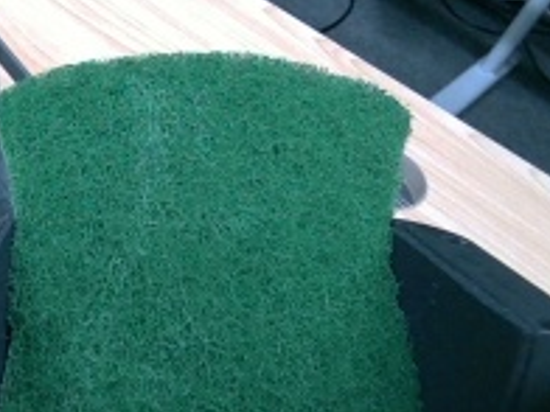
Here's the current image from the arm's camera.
distance from point 203,113 to point 520,312? Report lengths in cm.
Answer:
4.9 cm
Depth reading at point 385,262? Report lengths in cm.
Answer:
9.4 cm
Which lies at a shorter distance from the camera: point 436,346 or point 537,175?
Answer:
point 436,346
